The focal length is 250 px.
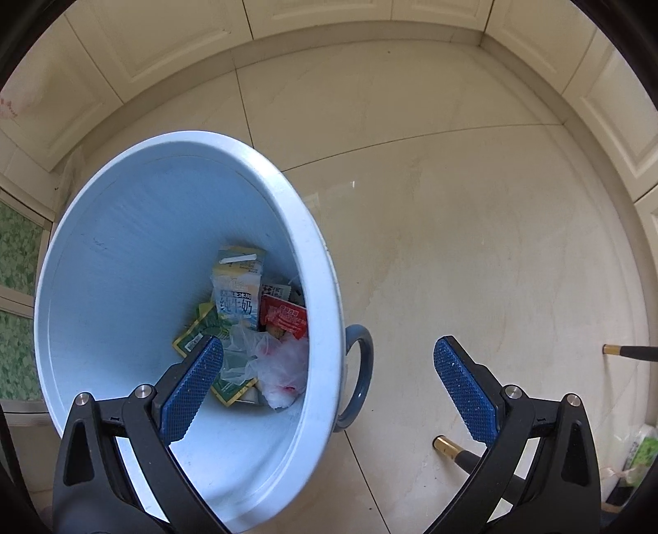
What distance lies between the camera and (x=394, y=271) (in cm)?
36.9

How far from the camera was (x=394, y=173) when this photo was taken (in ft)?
1.366

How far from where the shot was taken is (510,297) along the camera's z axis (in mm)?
355

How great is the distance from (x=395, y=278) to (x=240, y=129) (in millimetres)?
450

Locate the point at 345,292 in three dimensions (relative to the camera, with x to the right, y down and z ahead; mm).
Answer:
(28, 40, 362)

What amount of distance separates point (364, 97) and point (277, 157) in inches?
10.15

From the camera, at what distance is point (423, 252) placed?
0.376 m

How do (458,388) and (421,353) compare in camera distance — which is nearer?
(458,388)

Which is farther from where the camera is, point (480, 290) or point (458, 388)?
point (480, 290)

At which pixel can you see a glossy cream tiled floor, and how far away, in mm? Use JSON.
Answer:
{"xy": [473, 230], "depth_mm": 388}

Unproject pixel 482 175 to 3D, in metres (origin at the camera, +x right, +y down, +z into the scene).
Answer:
(0.316, -0.179, 0.422)

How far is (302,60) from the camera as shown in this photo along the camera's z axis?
0.544 metres

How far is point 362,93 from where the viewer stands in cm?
48.9

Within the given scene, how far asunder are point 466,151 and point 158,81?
0.853 m

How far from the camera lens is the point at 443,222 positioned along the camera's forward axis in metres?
0.391

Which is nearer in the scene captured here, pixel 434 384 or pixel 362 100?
pixel 434 384

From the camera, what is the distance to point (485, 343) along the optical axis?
33.3 cm

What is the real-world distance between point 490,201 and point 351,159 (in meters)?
0.282
